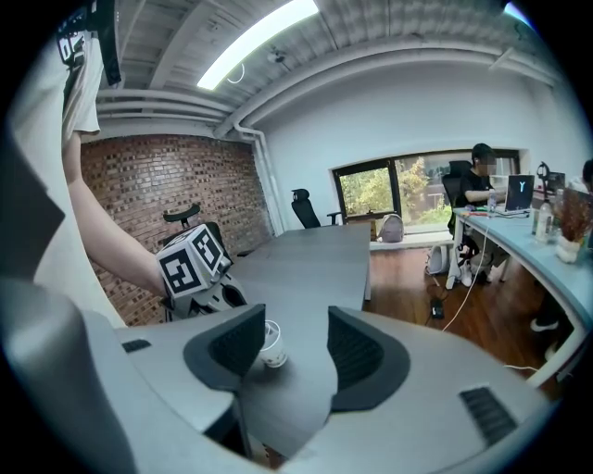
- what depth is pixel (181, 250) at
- Roughly 5.9 inches
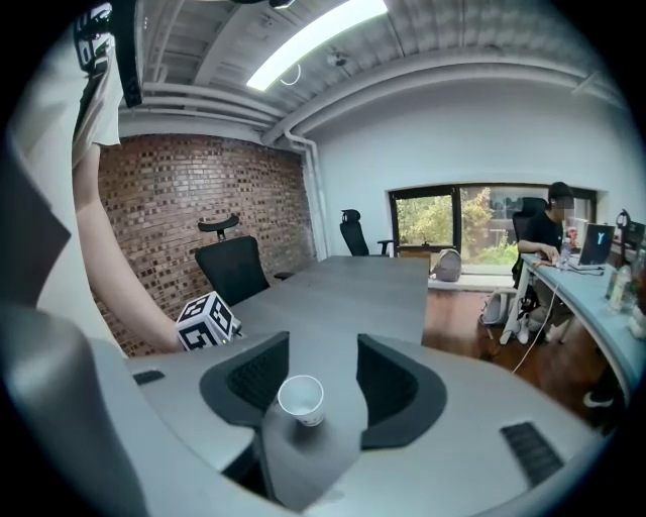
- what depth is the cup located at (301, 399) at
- Roughly 8.5 inches
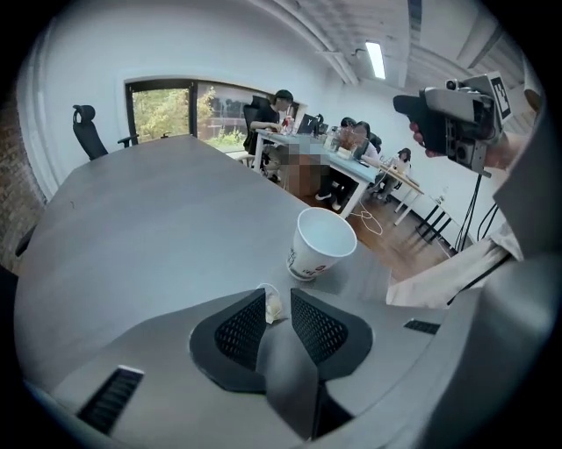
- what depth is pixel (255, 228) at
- Roughly 8.8 inches
